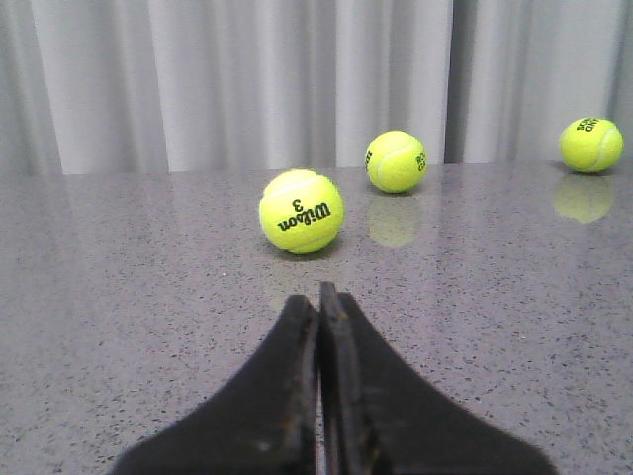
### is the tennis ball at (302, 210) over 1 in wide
yep

